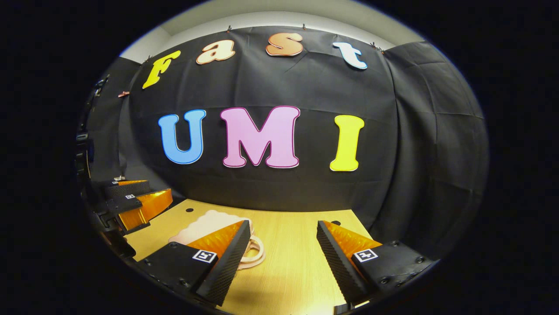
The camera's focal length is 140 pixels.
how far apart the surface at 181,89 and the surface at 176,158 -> ~41.3 centimetres.
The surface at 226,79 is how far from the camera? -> ~51.5 centimetres.
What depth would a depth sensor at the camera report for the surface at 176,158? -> ~59.2 centimetres.
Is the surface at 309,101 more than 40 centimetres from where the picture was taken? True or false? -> True.
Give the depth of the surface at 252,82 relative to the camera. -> ~53.3 centimetres.
